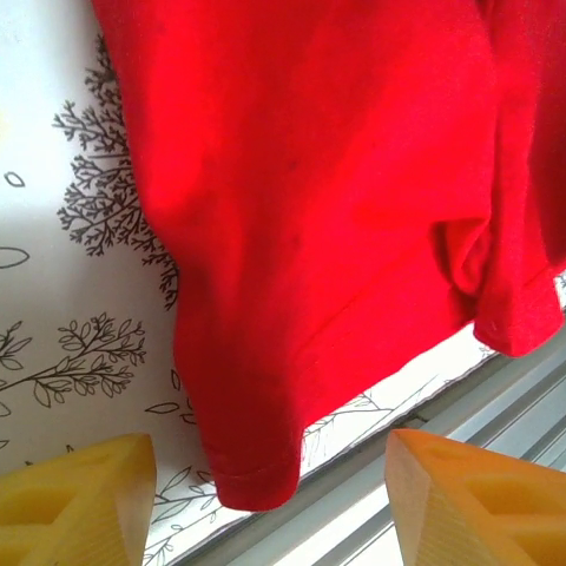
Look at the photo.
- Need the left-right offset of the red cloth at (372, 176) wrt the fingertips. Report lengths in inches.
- Right 0.8 inches.
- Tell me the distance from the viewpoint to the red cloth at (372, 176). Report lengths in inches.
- 3.8 inches.
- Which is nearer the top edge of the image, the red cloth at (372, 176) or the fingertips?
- The red cloth at (372, 176).
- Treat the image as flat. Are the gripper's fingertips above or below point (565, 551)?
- Above.
